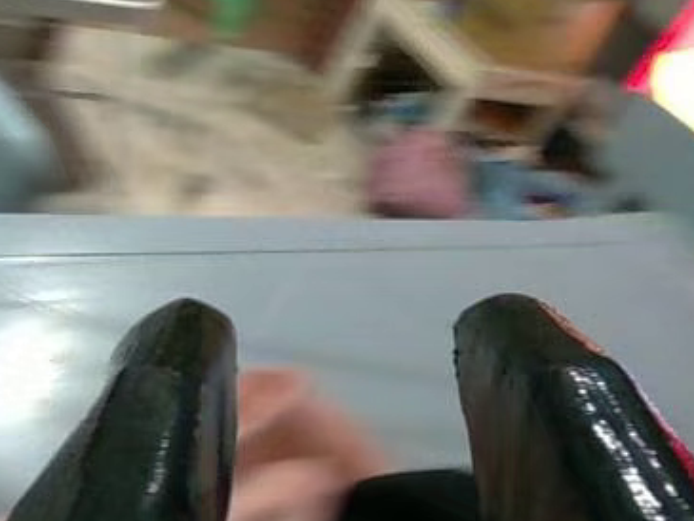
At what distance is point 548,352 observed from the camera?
7.8 cm

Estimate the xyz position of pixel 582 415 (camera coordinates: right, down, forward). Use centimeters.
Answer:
(2.1, 1.4, 6.9)

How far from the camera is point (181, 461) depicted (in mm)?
64

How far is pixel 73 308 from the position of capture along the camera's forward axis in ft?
0.938

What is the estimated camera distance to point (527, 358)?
0.079 m

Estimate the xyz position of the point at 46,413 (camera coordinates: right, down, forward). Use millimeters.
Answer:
(-99, 51, 246)

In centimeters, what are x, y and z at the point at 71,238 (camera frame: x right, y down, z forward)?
(-11.4, -0.9, 31.2)

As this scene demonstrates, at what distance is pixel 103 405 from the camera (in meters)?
0.069

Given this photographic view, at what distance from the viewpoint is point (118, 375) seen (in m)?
0.073

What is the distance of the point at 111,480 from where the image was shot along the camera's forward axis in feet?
0.198

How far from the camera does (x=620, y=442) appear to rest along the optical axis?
66mm

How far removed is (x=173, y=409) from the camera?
0.068 m
